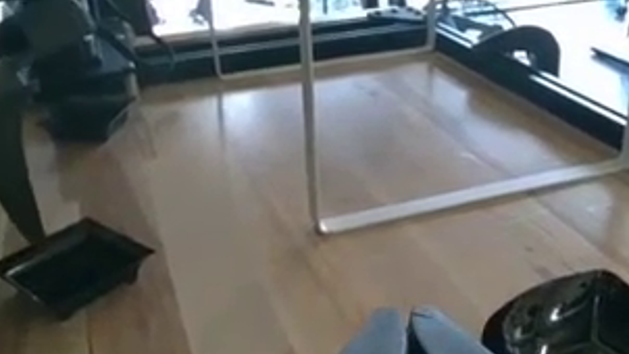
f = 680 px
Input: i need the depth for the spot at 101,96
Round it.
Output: I'd say 61 cm.
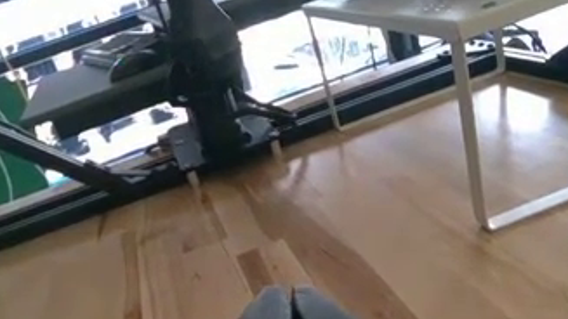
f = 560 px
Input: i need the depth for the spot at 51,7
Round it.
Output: I'd say 347 cm.
